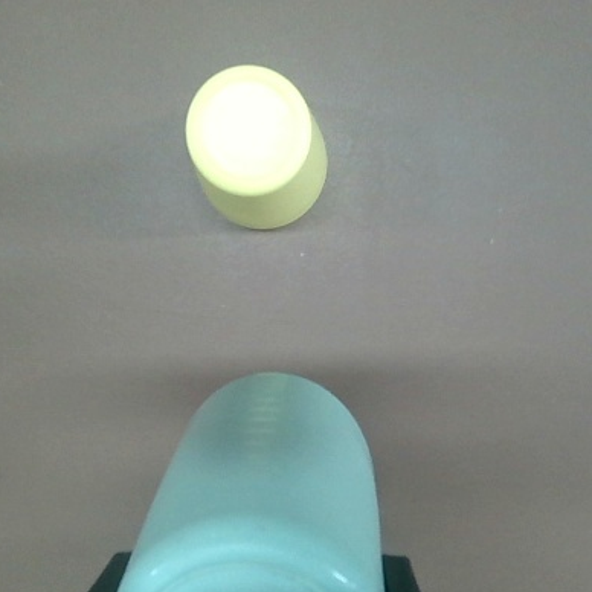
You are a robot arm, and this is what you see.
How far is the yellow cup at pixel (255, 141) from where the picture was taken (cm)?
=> 26.4
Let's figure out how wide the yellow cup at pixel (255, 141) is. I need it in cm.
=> 5.8
